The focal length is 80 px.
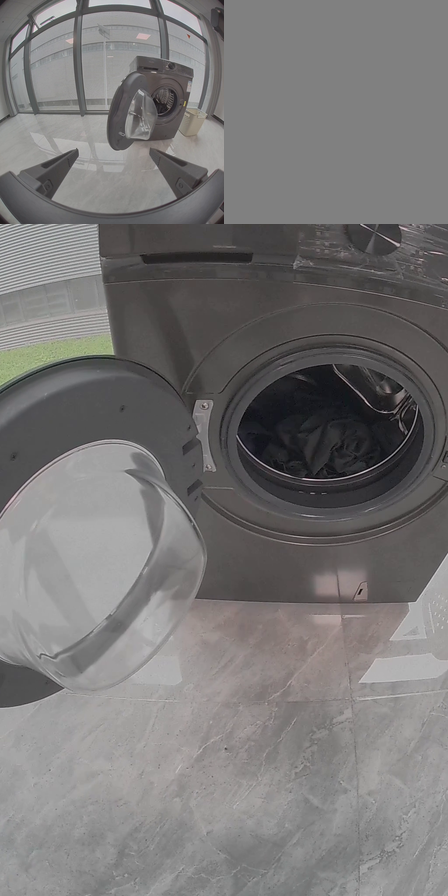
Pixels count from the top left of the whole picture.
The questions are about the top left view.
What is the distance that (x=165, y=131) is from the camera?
2.380 feet

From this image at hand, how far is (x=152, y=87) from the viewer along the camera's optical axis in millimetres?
552

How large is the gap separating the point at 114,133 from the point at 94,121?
1003 mm

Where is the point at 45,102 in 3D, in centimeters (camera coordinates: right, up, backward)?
(-159.2, 23.5, -145.2)

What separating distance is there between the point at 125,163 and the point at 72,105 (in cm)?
143.4

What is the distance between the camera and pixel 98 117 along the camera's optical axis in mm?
1344

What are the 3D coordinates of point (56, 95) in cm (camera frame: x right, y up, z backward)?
(-118.2, 35.9, -138.3)

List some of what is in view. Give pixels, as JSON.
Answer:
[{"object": "machine", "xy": [165, 96]}]

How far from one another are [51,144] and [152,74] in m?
1.267

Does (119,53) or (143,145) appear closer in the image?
(143,145)

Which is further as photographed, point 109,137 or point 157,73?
point 157,73

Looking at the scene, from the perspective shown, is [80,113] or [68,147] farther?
[80,113]

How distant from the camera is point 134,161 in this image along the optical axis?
595mm

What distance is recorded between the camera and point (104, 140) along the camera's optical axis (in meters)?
0.843

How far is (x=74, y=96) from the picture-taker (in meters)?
1.385

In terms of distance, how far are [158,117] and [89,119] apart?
3.485 feet

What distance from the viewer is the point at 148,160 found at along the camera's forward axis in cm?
58.3

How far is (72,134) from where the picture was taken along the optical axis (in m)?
0.922
